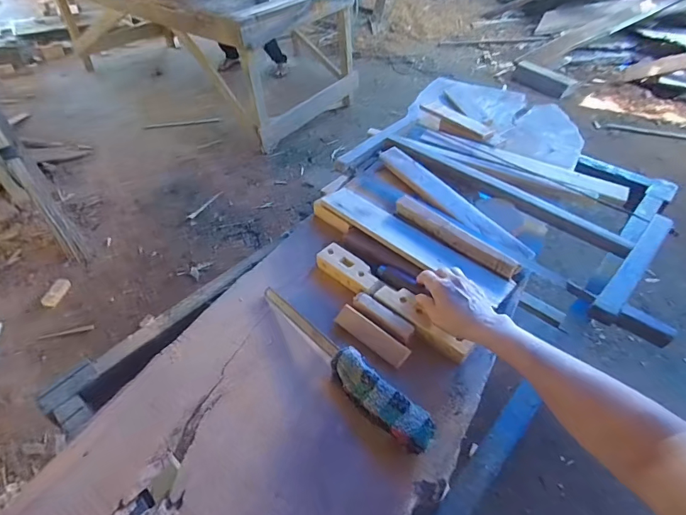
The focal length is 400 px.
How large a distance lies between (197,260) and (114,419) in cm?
122.6

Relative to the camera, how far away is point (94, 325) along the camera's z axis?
144.6 centimetres

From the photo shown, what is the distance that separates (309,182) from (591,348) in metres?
1.447

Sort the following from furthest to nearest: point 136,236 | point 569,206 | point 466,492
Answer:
point 136,236
point 569,206
point 466,492

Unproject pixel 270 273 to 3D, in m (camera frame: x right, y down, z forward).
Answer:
(-0.126, 0.028, 0.696)

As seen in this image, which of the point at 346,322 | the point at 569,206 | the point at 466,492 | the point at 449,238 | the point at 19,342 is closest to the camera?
the point at 466,492

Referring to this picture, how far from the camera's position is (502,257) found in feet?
2.113

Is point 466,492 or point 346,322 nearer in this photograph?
point 466,492

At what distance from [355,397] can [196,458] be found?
21.0cm

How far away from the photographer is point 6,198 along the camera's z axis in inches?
76.34

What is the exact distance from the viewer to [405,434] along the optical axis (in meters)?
0.474

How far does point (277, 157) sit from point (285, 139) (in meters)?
0.186

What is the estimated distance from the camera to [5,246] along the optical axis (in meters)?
1.740

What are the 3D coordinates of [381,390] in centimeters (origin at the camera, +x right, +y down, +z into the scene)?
(4.9, 16.9, 51.0)

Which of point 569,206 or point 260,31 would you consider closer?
point 569,206

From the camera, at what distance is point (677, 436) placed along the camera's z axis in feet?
1.193

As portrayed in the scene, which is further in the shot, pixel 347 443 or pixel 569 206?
pixel 569 206

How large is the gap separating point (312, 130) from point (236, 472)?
2282mm

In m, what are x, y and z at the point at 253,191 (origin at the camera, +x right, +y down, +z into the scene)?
(-0.461, -0.338, 2.047)

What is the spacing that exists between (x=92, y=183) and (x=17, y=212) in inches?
14.48

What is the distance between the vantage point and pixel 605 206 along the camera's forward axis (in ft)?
2.616

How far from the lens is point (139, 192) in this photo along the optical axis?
6.836 feet

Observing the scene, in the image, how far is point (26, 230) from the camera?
181.9 cm
